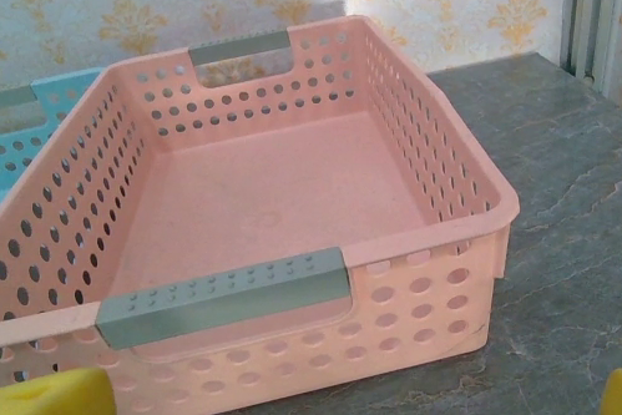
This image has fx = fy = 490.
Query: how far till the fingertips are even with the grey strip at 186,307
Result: 5.4 centimetres.
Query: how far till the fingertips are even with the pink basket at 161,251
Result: 19.8 centimetres.
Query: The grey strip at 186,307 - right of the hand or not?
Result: No.
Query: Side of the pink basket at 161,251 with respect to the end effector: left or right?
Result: Left.
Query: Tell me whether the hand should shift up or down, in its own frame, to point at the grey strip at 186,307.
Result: Down.
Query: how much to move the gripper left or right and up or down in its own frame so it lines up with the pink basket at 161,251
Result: Left: 12.5 centimetres, down: 8.7 centimetres.
